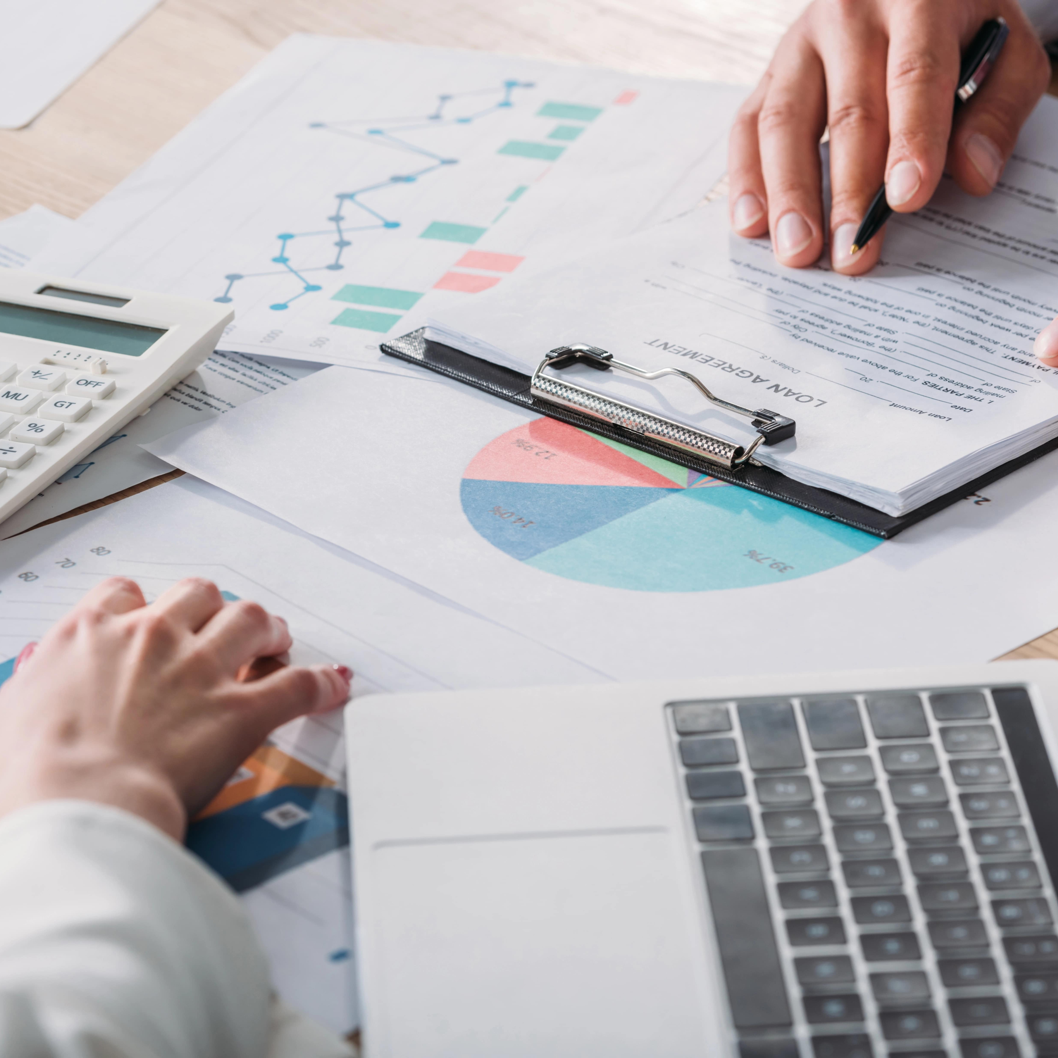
> I'd like the distance from the camera to the black clipboard. (in mm) No need to be exact.
524
> Checking: how far is the loan agreement document near (x=880, y=333) from my camera right now? (in mm) No need to be exact.
560
> Which lies at the greater depth: the black pen or the metal clipboard clip near (x=650, y=419)?
black pen
> What's the depth of the printed paper document near (x=638, y=539) in this frame? (in mm) No need to be exact.
498
